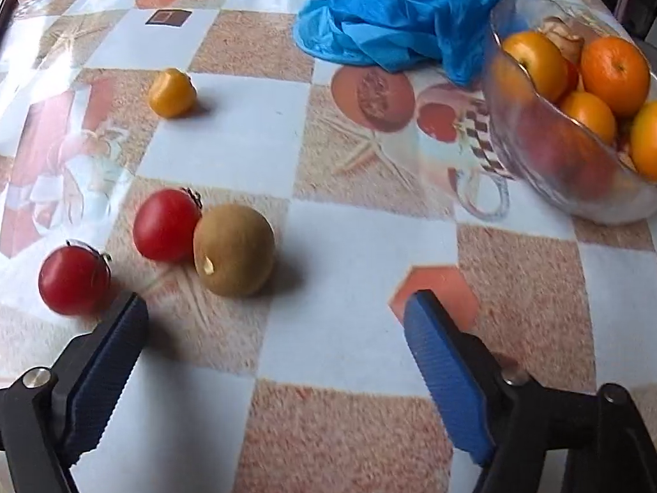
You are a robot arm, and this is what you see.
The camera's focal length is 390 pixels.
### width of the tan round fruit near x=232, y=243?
2.4cm.

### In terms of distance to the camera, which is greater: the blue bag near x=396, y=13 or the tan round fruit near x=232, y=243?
The blue bag.

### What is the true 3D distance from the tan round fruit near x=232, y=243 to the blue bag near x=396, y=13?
14.4cm.

